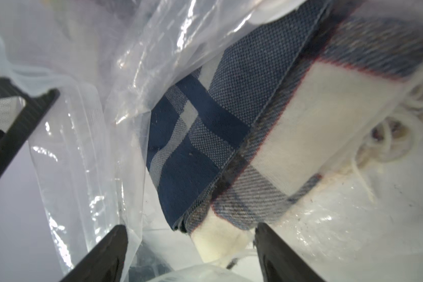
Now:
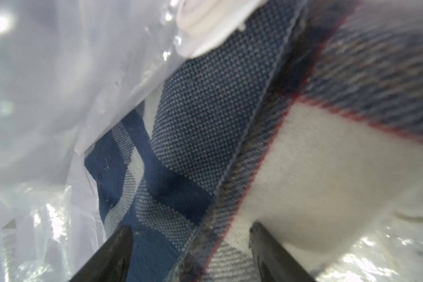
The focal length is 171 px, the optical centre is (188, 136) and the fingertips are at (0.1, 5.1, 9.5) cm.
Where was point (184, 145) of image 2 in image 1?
[235, 90]
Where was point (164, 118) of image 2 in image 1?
[223, 72]
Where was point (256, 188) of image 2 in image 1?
[280, 124]
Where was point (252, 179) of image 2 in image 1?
[278, 118]
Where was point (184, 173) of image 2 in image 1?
[231, 111]
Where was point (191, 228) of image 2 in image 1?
[230, 150]
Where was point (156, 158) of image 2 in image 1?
[213, 100]
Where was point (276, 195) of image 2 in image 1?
[294, 126]
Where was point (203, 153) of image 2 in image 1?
[247, 97]
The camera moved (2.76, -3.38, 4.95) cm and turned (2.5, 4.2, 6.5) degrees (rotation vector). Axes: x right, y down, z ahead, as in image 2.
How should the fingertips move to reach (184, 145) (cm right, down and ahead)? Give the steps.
Match in image 1: (235, 90)
Lens distortion: small, but non-square pixels can throw off triangulation
Estimated depth ≈ 9.3 cm
Right of the camera = (x − centre x) × depth ÷ focal length = (184 − 188) × 9.3 ÷ 171 = -0.2 cm
Down from the camera = (y − centre y) × depth ÷ focal length = (145 − 136) × 9.3 ÷ 171 = 0.5 cm
From the fingertips = (right, down, depth) − fingertips = (-0.2, 0.5, 9.3) − (0.1, 5.1, 9.5) = (-0.3, -4.6, -0.2) cm
Is that point where the fingertips would close? no
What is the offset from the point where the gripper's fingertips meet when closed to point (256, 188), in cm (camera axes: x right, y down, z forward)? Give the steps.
Match in image 1: (280, 124)
Lens distortion: small
Corrected for the turn = (280, 124) rotated by (-2.5, -4.2, -6.5) degrees = (263, 123)
Disparity in y = 123 − 188 = -65 px
Pixels from centre = 123 − 136 = -13 px
Depth = (focal length × move down − pixels from centre × move ahead) ÷ disparity = (171 × (-3.38) − (-13) × 4.95) ÷ (-65) = (-577.98 − (-64.35)) ÷ (-65) = -513.63 ÷ (-65) = 7.9 cm
Right of the camera = (x − centre x) × depth ÷ focal length = (256 − 188) × 7.9 ÷ 171 = 3.1 cm
Down from the camera = (y − centre y) × depth ÷ focal length = (188 − 136) × 7.9 ÷ 171 = 2.4 cm
From the fingertips = (right, down, depth) − fingertips = (3.1, 2.4, 7.9) − (0.1, 5.1, 9.5) = (3.0, -2.7, -1.6) cm
Is that point where the fingertips would close? no
